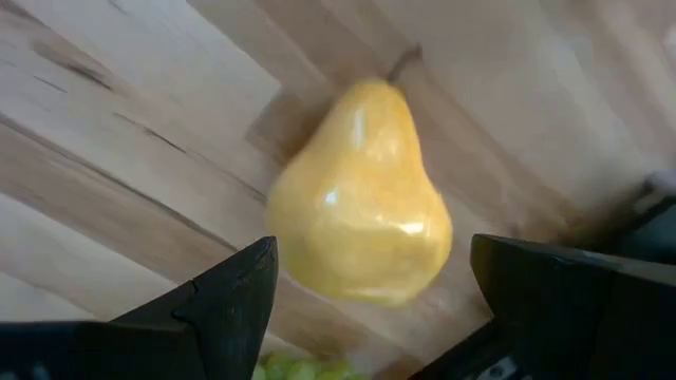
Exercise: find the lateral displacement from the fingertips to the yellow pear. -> Roughly 0.6 centimeters left for the yellow pear.
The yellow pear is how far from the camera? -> Close to 10.9 centimeters.
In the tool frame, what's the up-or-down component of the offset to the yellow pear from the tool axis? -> Moving 0.9 centimeters up aligns it.
